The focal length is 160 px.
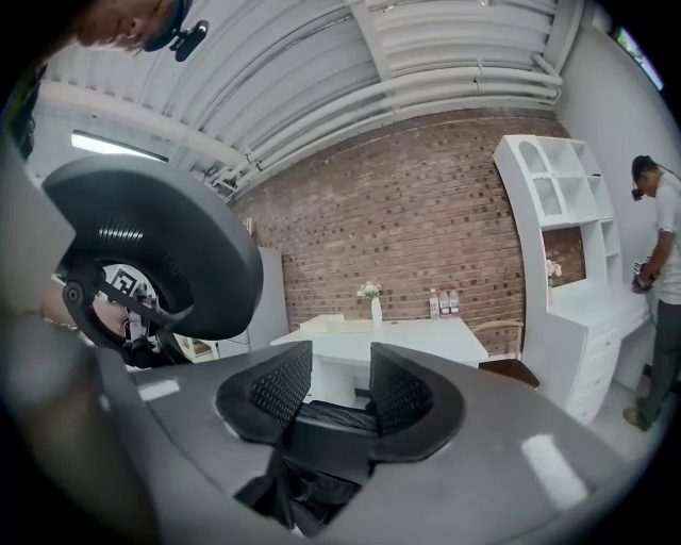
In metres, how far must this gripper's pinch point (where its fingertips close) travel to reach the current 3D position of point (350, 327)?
1.191

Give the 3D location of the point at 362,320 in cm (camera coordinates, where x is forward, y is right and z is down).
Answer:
(133.6, 20.0, 47.1)

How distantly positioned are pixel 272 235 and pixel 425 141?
6.155 feet

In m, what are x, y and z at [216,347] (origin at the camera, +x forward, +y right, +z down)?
(1.316, -1.260, 0.838)

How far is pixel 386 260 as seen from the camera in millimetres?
1276

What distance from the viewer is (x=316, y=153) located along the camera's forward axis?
1606mm

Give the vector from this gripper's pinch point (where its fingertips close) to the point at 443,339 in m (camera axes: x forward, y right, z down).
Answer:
(0.640, 0.576, 0.346)

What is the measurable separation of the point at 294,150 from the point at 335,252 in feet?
4.037

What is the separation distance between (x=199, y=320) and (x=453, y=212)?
1.448m

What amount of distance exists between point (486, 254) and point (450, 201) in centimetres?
49.1

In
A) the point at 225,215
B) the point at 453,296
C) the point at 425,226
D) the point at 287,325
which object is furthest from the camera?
the point at 287,325

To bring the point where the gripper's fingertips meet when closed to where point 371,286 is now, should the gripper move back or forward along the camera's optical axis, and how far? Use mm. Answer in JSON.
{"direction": "forward", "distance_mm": 1089}

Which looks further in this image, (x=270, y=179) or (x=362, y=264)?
(x=270, y=179)

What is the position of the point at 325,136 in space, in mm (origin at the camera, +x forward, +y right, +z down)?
(1379, -142, -1321)

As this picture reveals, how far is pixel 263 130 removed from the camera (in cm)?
149.1

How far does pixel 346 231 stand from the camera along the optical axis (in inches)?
56.41

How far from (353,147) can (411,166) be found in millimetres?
630

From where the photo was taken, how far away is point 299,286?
5.402 ft

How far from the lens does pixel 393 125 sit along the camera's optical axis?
1238mm

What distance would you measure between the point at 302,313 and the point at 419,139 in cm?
203.5

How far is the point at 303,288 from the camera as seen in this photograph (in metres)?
1.621

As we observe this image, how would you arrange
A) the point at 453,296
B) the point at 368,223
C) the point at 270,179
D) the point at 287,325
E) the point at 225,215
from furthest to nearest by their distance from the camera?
the point at 270,179
the point at 287,325
the point at 368,223
the point at 453,296
the point at 225,215

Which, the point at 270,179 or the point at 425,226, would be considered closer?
the point at 425,226

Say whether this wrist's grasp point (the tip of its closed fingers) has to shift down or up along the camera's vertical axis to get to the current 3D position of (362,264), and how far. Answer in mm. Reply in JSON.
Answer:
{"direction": "up", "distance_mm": 68}

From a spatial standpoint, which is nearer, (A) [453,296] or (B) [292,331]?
(A) [453,296]

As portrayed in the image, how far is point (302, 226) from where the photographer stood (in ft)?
5.395

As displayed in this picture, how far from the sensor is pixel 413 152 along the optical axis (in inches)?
46.12
